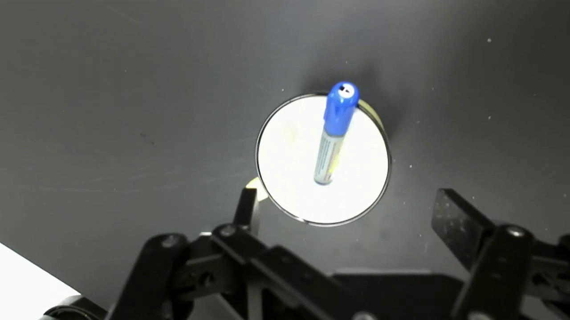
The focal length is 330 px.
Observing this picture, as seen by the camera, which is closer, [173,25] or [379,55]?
[379,55]

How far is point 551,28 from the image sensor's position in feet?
0.787

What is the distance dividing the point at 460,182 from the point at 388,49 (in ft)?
0.431

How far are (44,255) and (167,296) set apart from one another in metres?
0.518

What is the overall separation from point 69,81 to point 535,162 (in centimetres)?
47.9

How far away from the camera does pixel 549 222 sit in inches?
10.71

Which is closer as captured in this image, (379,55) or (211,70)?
(379,55)

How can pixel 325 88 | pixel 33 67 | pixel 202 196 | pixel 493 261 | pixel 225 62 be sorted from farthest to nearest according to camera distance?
pixel 33 67, pixel 202 196, pixel 225 62, pixel 325 88, pixel 493 261

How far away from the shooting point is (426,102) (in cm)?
27.7

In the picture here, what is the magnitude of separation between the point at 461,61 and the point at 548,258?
19.6cm

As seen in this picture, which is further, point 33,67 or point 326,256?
point 33,67

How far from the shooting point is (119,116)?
14.73 inches

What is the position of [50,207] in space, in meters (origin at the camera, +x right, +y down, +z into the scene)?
(-0.324, 0.063, 0.448)

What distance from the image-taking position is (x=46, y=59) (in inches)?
15.15

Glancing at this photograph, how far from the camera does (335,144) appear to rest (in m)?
0.218

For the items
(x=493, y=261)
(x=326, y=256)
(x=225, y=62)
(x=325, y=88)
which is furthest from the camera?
(x=326, y=256)

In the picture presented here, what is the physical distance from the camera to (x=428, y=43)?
10.44 inches

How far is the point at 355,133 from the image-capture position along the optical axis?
21.9 centimetres

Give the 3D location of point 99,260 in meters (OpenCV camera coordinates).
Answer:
(-0.254, 0.135, 0.444)

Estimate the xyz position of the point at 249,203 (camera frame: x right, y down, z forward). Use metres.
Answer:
(-0.016, 0.018, 0.137)

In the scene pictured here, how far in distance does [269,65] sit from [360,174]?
146 mm

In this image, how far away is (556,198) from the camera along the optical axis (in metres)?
0.266

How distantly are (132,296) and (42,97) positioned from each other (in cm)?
42.6
